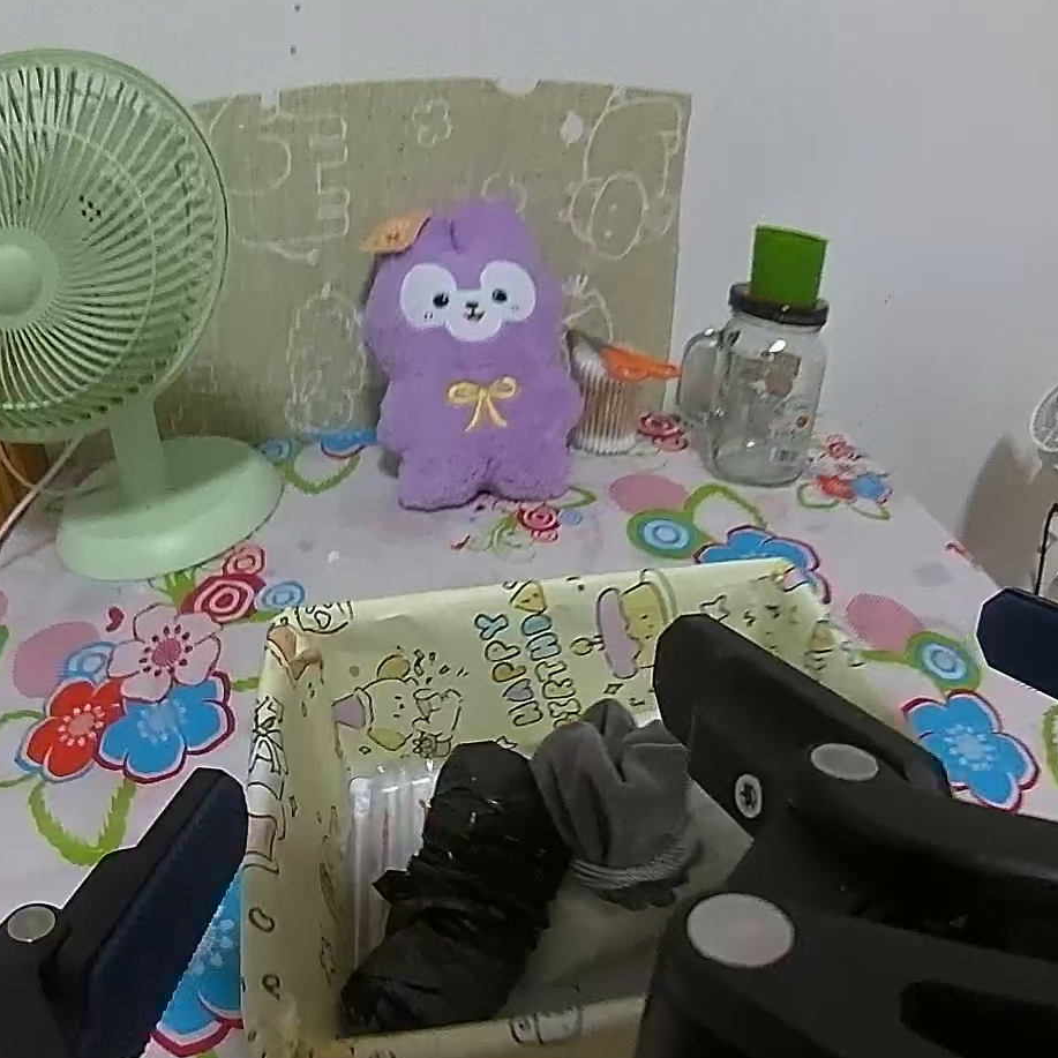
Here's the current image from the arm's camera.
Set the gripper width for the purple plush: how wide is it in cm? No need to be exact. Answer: 12
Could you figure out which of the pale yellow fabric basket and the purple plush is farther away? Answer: purple plush
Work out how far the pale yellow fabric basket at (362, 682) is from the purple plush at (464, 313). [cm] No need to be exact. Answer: 28
